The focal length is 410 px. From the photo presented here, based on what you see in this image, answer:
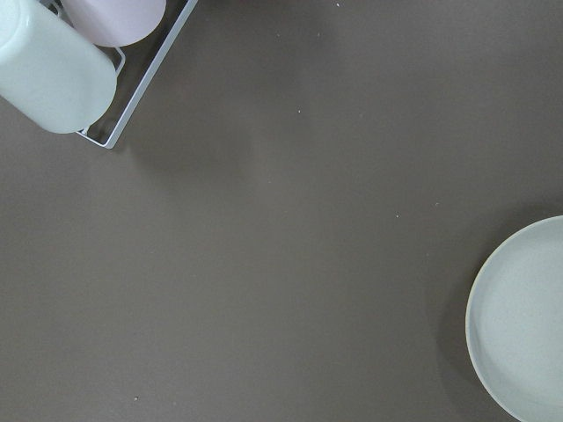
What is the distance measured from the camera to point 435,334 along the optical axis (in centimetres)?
39.2

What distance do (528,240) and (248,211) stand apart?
0.266 meters

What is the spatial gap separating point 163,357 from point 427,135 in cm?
33.4

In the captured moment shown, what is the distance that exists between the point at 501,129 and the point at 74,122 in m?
0.377

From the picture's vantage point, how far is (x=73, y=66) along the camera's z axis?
0.278 meters

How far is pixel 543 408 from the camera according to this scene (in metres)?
0.387

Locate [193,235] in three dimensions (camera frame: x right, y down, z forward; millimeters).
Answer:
(-85, 21, 398)

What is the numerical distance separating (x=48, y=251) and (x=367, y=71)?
0.357 metres

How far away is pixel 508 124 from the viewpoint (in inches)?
15.47

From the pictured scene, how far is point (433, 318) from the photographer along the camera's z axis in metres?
0.392

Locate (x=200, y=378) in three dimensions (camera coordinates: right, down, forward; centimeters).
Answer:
(-7.9, 16.0, 39.6)

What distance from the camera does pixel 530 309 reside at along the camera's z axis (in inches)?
15.32

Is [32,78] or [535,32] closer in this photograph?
[32,78]

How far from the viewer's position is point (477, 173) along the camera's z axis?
39.3 cm

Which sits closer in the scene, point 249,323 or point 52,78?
point 52,78

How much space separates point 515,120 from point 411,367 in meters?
0.257

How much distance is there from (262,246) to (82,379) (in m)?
0.219

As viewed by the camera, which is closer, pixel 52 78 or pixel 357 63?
pixel 52 78

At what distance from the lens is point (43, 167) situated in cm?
40.2

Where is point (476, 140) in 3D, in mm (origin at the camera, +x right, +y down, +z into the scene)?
(187, -70, 393)

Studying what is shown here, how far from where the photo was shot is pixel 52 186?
0.401m
